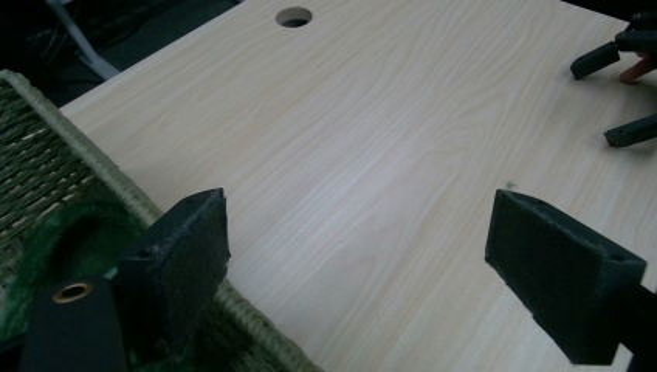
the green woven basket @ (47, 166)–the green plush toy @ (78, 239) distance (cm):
7
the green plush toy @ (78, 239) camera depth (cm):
25
